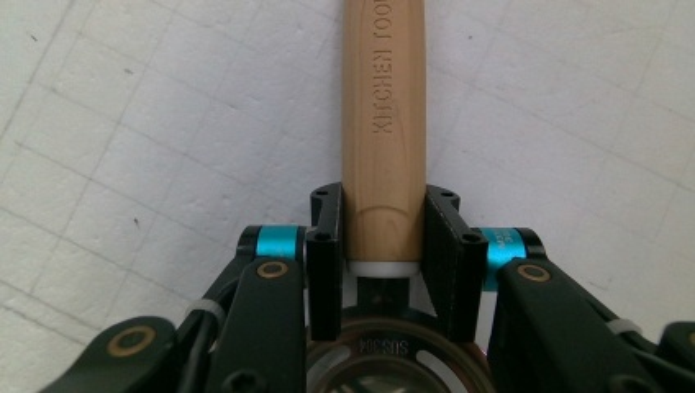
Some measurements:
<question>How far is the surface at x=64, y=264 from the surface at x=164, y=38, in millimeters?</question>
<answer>76 mm</answer>
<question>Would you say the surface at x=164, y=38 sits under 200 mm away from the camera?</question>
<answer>yep</answer>
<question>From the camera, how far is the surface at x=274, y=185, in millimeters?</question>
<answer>109 mm</answer>
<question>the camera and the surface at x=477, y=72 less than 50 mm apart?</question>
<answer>nope</answer>
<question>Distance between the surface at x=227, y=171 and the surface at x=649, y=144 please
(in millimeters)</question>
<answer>132 mm</answer>
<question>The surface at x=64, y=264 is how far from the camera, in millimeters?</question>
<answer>107 mm</answer>
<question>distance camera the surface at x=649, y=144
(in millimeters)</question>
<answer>111 mm</answer>
